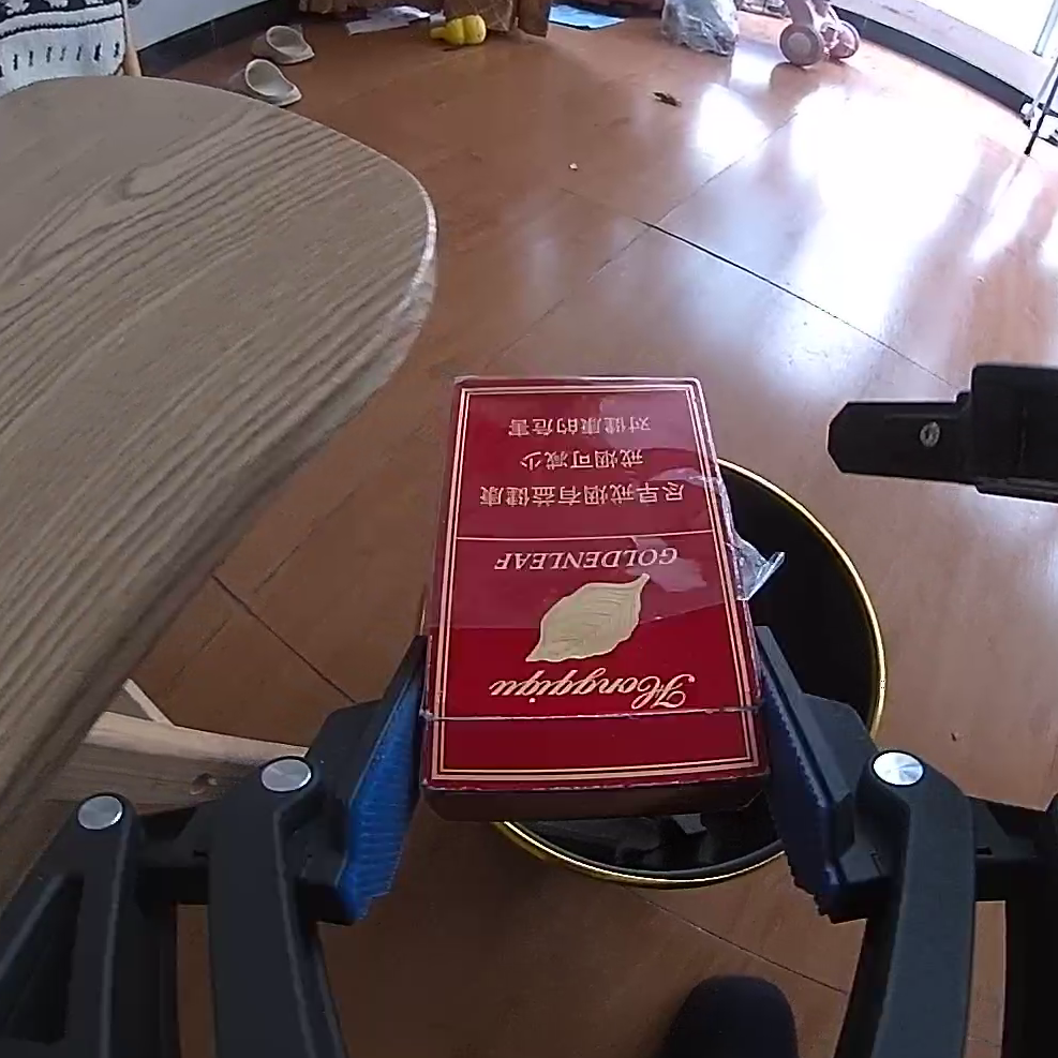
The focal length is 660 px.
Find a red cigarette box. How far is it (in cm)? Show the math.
Location: (594, 602)
Opposite edges: (430, 598), (740, 598)
Size in pixels = 740 − 430 = 310 px
Actual size ≈ 5.4 cm
Distance = focal length × actual size / size in pixels = 660 × 5.4 / 310 = 11.5 cm
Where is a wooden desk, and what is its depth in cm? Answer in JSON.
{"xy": [47, 388], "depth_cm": 13.5}
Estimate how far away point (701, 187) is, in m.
1.09
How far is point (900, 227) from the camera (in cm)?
112.7
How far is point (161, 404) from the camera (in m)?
0.14
